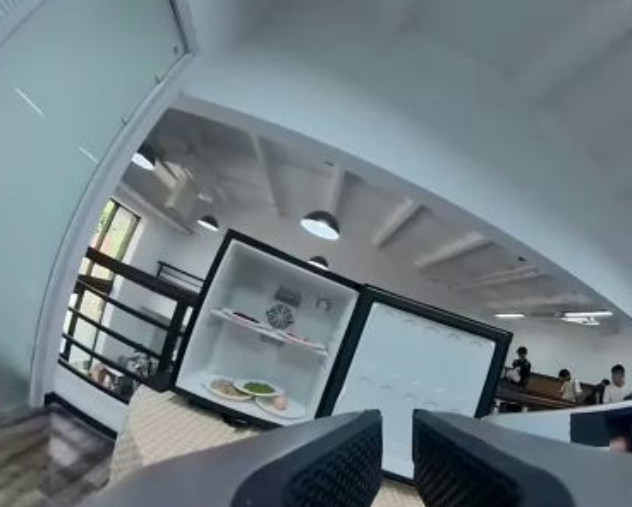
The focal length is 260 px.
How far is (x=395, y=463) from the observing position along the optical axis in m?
0.499

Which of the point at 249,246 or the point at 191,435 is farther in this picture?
the point at 249,246

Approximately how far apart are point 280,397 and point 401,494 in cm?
42.3

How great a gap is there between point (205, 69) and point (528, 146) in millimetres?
2835

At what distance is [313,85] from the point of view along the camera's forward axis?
6.187ft

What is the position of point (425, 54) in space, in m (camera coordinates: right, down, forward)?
(0.883, -1.904, 1.992)

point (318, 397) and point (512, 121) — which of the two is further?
point (512, 121)

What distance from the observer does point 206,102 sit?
1798 mm

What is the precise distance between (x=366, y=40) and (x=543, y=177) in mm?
2076

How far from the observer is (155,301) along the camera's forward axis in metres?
4.184

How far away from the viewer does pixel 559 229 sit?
165.6 centimetres

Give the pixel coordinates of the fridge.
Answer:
(263, 339)

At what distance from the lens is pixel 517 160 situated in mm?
1801

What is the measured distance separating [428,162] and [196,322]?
174.8 cm

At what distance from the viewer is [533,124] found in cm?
190.0

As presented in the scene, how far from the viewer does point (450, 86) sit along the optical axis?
6.344ft

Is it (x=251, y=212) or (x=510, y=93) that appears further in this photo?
(x=251, y=212)

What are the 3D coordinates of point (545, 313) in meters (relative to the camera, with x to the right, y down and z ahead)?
(4.286, 1.099, 3.585)
